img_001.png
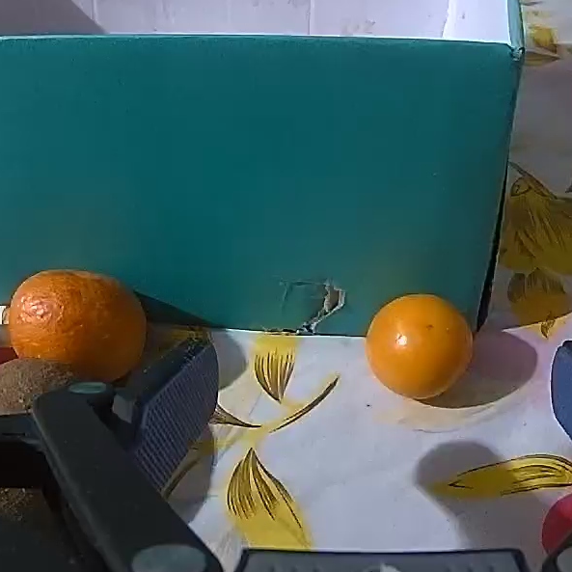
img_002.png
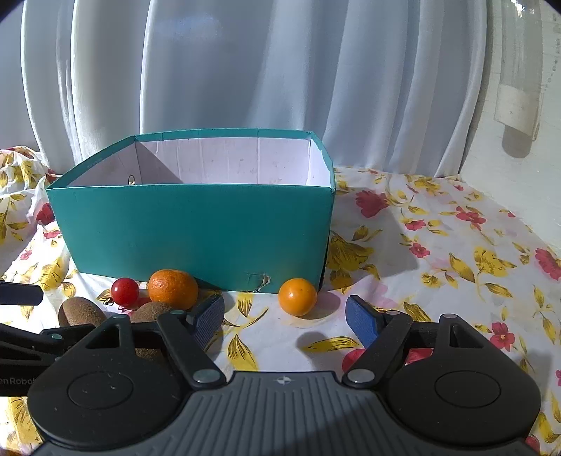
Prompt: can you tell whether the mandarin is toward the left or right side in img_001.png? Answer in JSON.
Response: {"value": "left"}

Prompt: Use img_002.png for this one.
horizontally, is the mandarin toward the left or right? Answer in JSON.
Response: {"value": "left"}

